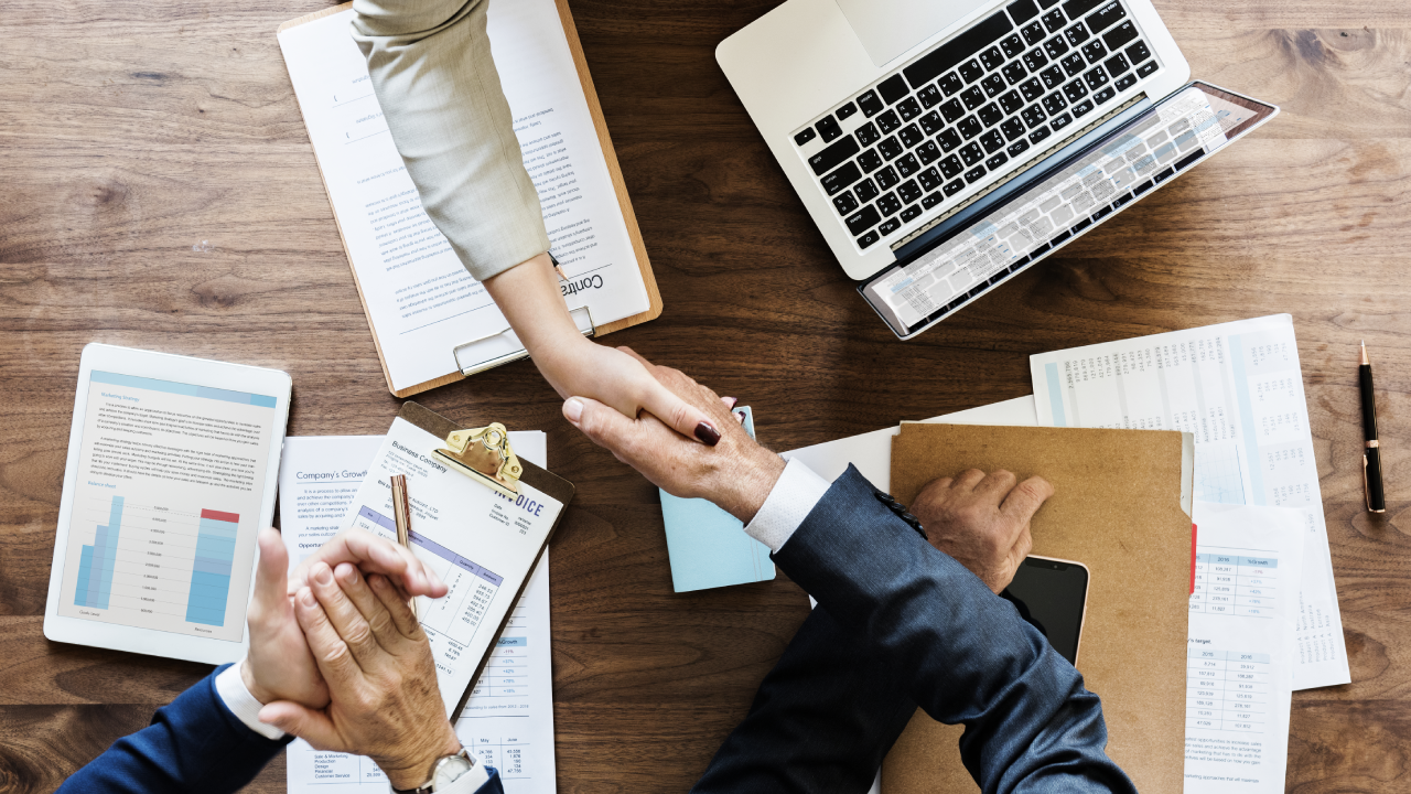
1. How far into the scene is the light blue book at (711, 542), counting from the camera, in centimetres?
78.9 cm.
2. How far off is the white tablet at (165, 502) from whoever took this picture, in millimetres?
790 mm.
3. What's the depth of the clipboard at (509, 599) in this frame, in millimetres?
789 mm.
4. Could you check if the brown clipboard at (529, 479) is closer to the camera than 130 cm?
Yes.
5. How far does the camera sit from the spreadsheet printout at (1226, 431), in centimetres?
79.6 cm.
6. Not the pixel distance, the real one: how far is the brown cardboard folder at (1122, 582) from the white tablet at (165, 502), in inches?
30.2 in.
